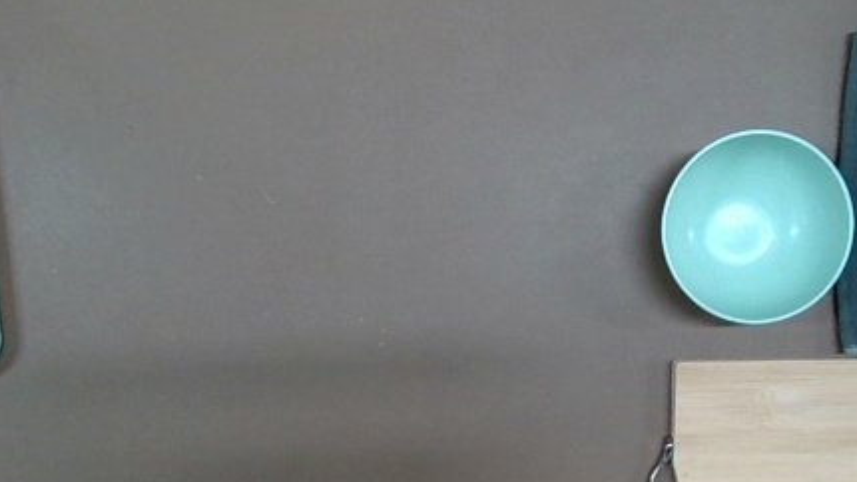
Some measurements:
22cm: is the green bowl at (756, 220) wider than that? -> no
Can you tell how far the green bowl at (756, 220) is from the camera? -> 0.572m
